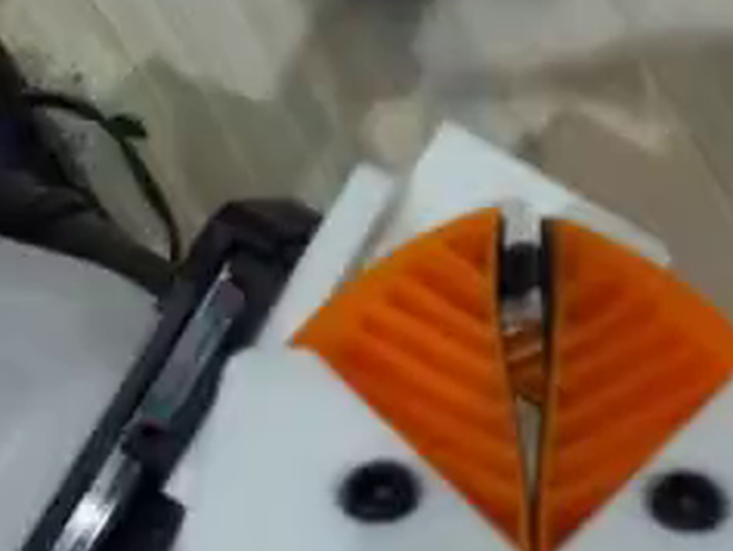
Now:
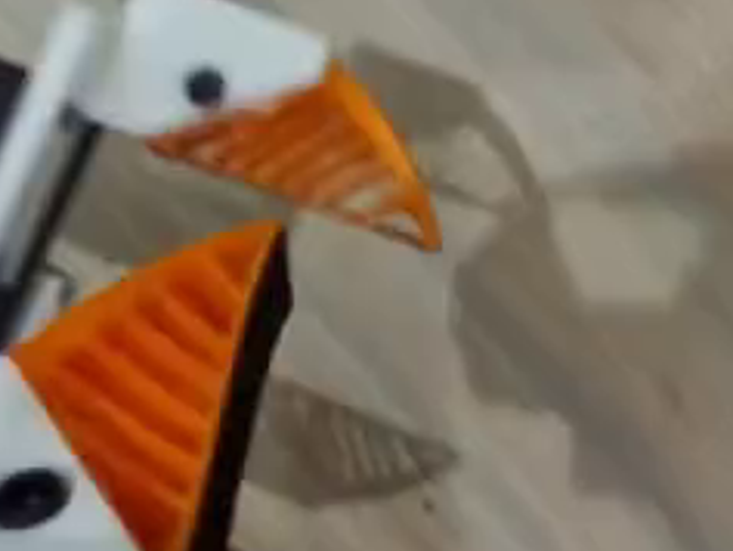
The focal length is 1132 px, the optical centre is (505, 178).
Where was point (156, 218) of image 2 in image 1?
hidden
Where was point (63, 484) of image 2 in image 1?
on the gripper
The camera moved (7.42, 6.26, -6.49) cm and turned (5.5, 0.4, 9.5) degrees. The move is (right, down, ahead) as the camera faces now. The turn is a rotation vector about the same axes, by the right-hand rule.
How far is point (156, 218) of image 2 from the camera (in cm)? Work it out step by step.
Same point in image 1: hidden, so can't triangulate
Estimated depth ≈ 46.5 cm
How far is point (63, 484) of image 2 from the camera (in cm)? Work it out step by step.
Same point in image 1: it moves with the camera, so can't triangulate
Estimated depth ≈ 12.6 cm
